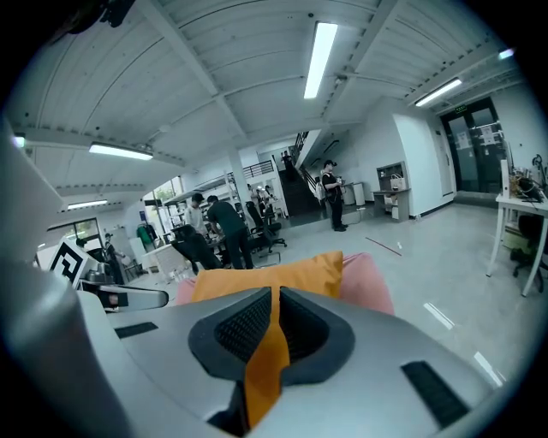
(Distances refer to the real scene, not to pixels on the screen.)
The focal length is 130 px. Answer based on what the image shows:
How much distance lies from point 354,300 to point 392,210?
128.33 inches

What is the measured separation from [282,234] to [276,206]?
7.373ft

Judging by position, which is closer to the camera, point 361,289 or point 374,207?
point 361,289

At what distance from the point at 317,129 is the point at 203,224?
3.473m

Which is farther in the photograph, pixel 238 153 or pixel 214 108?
pixel 238 153

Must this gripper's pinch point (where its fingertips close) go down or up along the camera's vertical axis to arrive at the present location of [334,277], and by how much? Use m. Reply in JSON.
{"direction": "down", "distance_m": 0.043}

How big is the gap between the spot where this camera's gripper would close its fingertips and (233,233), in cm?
168.2

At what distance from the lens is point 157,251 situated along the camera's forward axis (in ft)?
6.851

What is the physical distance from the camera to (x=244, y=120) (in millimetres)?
2208

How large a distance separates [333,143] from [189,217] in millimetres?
4635

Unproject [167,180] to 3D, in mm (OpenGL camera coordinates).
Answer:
(-3160, 1242, -3056)

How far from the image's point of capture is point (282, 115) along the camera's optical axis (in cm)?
230.5

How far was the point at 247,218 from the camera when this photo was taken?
309.5cm

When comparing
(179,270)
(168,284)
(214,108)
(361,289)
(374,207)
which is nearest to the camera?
(361,289)

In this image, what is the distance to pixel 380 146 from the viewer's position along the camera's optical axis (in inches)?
94.27

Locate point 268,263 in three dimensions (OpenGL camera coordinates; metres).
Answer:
(-0.122, -0.737, -2.318)

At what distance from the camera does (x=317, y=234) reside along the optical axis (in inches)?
119.68

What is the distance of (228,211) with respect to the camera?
1.762m

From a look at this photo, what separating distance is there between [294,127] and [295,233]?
261.5cm

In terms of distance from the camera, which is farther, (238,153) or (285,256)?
(238,153)

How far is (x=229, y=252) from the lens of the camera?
1.707 metres

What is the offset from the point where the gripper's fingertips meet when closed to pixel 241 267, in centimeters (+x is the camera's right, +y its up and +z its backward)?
(-45.1, -56.0, -160.2)

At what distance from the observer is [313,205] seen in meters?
5.337

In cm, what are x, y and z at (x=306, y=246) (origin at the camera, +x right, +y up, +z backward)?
(63.3, -48.5, -257.4)

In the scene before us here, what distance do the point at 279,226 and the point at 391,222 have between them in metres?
2.571

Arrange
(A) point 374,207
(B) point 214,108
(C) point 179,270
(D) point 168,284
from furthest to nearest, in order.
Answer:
1. (A) point 374,207
2. (C) point 179,270
3. (D) point 168,284
4. (B) point 214,108

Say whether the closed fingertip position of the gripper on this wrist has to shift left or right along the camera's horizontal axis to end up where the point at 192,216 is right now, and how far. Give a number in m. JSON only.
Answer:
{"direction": "left", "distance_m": 1.542}
